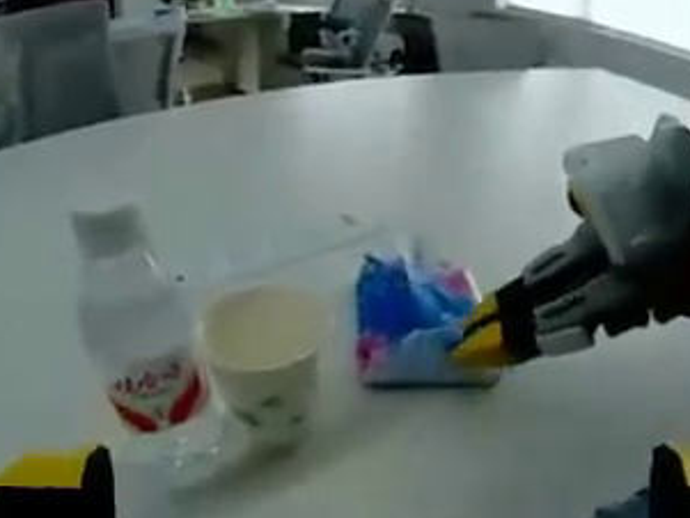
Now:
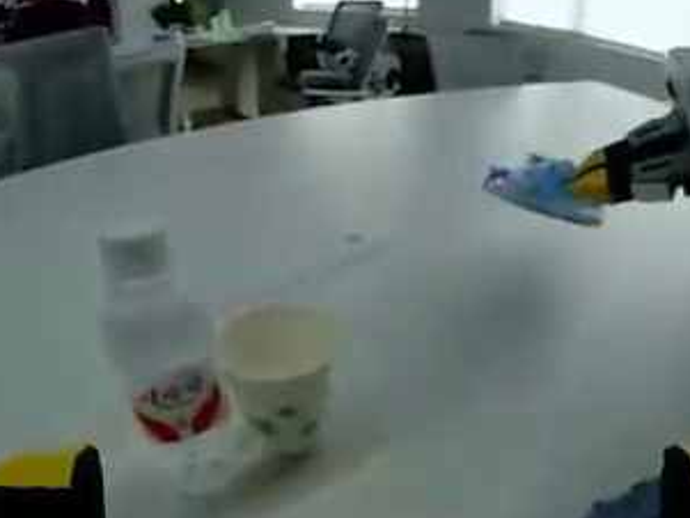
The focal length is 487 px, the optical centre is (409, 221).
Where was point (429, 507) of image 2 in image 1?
[423, 509]
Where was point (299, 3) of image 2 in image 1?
out of view
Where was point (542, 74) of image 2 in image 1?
[547, 59]
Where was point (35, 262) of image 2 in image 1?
[23, 237]
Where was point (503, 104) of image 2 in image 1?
[505, 87]
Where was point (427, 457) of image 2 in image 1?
[420, 454]
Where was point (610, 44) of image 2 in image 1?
[618, 33]
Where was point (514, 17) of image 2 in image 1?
[520, 1]
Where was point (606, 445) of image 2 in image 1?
[607, 447]
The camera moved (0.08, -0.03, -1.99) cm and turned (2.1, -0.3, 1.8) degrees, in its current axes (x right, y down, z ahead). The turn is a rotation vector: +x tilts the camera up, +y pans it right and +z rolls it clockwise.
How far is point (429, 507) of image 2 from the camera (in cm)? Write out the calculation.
Same point in image 1: (423, 509)
Lens distortion: too large to triangulate
Depth ≈ 26.1 cm
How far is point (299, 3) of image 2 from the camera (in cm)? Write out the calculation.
Same point in image 1: out of view, so can't triangulate
Depth ≈ 445.3 cm
